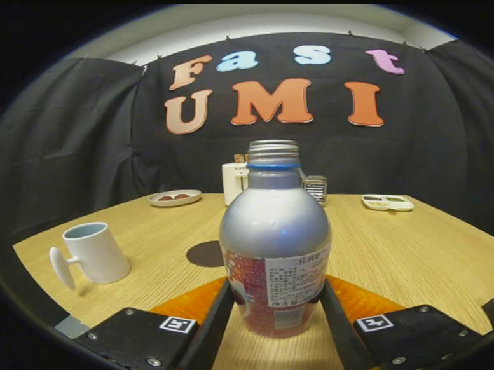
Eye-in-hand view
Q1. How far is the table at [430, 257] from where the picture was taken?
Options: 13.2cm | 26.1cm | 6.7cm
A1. 26.1cm

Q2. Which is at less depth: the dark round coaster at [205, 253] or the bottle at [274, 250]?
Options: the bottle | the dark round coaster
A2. the bottle

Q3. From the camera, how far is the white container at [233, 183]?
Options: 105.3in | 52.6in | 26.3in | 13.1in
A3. 26.3in

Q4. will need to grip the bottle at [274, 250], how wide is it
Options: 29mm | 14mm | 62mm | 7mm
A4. 62mm

